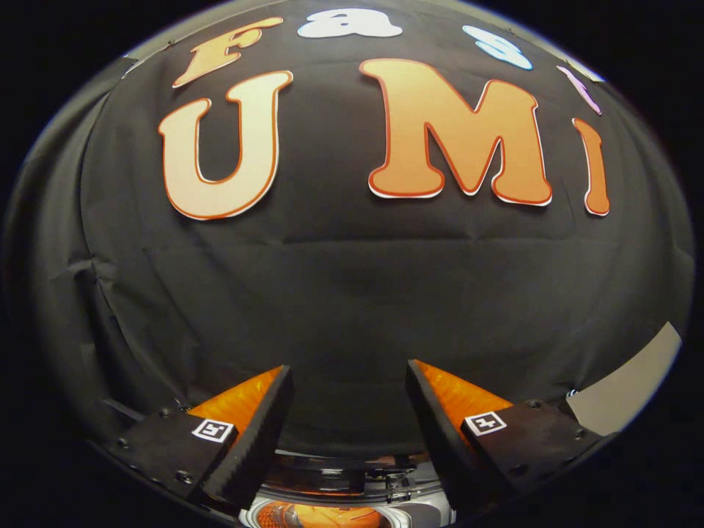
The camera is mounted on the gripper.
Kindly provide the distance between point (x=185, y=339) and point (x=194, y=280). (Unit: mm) 237 millimetres
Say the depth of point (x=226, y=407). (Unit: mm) 81 millimetres
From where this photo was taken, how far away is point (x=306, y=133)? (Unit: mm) 330 millimetres
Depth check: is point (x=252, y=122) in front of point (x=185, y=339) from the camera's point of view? yes
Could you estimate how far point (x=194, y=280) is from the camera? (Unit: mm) 429 millimetres
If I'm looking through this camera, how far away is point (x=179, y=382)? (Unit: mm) 495 millimetres
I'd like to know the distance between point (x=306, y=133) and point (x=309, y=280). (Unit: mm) 295 millimetres
